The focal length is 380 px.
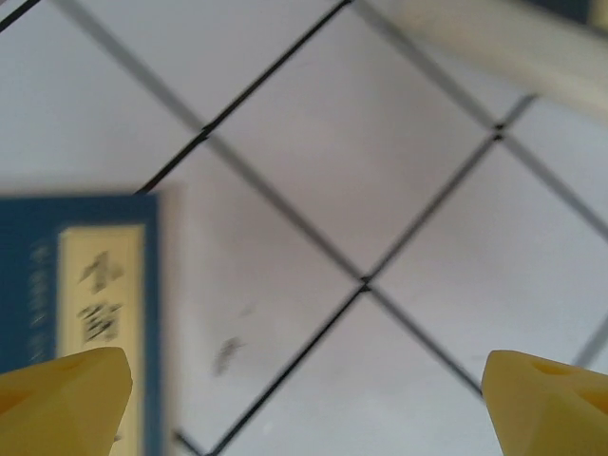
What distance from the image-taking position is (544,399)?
72 mm

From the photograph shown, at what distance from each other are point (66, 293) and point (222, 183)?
0.262 feet

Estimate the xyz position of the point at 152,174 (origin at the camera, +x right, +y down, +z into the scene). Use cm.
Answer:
(-6.7, -2.5, 16.6)

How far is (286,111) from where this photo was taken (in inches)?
6.89

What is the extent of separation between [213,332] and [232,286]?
0.021m

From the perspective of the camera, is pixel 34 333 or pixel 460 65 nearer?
pixel 34 333

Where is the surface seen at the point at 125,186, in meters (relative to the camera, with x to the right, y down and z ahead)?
(-0.078, -0.019, 0.165)

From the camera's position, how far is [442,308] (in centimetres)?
17.0

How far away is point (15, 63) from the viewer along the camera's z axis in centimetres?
16.7

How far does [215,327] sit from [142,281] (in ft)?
0.119

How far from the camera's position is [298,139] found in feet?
0.571

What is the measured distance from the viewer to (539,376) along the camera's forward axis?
7.5cm

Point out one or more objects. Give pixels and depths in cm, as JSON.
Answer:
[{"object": "pale strip", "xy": [494, 47], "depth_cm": 17.7}, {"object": "blue cover", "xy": [28, 275], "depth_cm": 15.5}]

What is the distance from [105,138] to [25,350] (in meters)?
0.094

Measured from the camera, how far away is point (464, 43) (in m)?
0.180

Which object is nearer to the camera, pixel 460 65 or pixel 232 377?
pixel 232 377

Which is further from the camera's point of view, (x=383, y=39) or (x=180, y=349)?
(x=383, y=39)

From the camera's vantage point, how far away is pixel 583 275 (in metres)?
0.178
